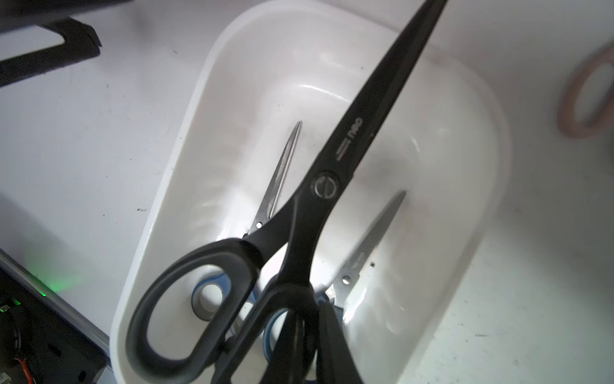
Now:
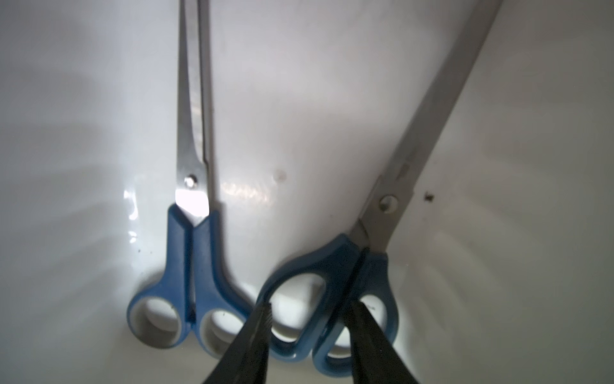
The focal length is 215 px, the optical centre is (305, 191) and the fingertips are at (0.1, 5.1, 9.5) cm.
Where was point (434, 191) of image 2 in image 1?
[375, 261]
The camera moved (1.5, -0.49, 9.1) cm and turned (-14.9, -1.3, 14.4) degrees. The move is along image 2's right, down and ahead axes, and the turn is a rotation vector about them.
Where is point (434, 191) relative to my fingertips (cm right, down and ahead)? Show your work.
Match in image 1: (375, 261)
Lens distortion: small
With the camera's turn undone = (375, 261) rotated by (14.9, 1.3, -14.4) degrees = (386, 184)
Shift in x = 386 - 434 = -48 px
Pixels from centre = 386 - 305 = 81 px
Depth = (focal length · move right - pixels from centre · move ahead) / shift = (215 · 1.5 - 81 · 9.1) / (-48) = (322.5 - 737.1) / (-48) = -414.6 / (-48) = 8.6 cm
Right of the camera = (x - centre x) · depth / focal length = (434 - 305) · 8.6 / 215 = 5.2 cm
Down from the camera = (y - centre y) · depth / focal length = (191 - 191) · 8.6 / 215 = 0.0 cm
From the fingertips = (right, down, depth) - fingertips = (5.2, 0.0, 8.6) - (0.1, 5.1, 9.5) = (5.1, -5.1, -0.9) cm
Between the fingers? no
